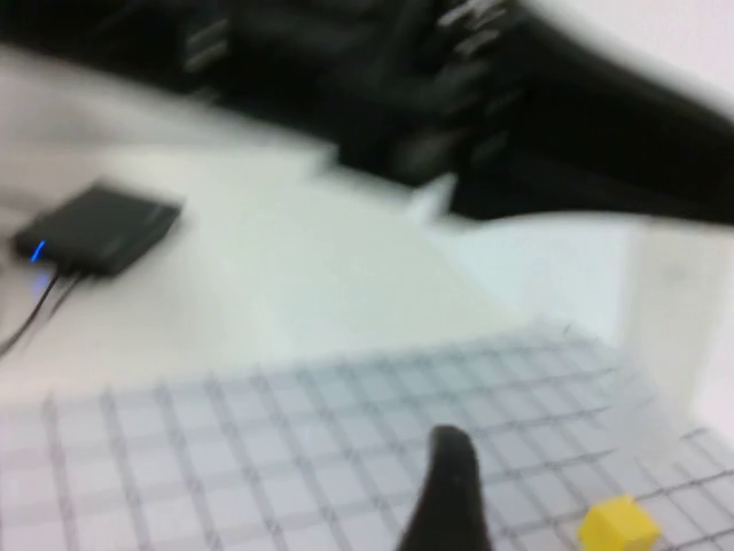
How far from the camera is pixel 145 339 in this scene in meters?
0.620

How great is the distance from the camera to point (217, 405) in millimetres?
561

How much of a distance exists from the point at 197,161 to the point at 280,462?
598 mm

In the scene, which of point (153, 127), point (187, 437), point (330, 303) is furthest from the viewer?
point (153, 127)

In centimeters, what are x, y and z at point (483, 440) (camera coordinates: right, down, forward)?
(1.9, 2.4, 10.4)

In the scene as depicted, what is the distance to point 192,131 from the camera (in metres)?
1.056

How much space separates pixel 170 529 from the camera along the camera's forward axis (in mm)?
453

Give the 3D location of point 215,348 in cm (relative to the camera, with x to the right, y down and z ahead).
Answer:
(-12.9, 5.9, 62.7)

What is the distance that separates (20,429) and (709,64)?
577mm

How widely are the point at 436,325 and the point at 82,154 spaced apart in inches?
21.66

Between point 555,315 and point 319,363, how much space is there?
0.931 ft

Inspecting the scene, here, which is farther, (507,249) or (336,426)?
(507,249)

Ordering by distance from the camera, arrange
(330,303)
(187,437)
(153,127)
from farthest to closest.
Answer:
(153,127) → (330,303) → (187,437)

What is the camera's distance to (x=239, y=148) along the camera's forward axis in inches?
42.42

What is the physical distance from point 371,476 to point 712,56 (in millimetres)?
408

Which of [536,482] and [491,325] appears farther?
[491,325]

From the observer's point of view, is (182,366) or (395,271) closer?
(182,366)

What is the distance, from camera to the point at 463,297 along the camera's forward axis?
0.799m

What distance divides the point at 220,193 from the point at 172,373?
15.29 inches

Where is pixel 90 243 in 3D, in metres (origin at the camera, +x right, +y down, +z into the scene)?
(-0.271, -0.040, 0.706)

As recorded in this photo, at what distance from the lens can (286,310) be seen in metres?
0.705

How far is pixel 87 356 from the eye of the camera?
58.7 cm

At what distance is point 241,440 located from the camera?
1.748ft
